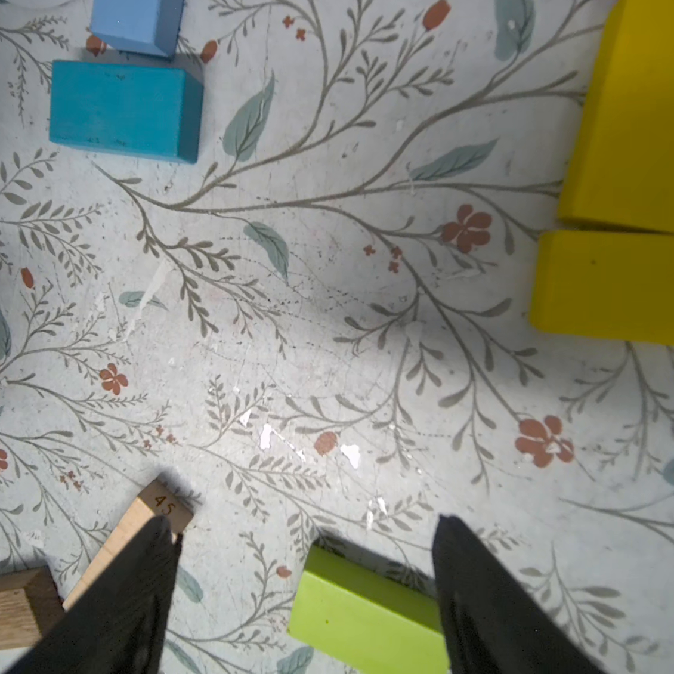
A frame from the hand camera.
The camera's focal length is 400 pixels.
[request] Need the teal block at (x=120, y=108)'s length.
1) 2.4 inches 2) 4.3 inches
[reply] 1
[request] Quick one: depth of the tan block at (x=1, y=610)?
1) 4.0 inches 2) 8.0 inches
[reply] 2
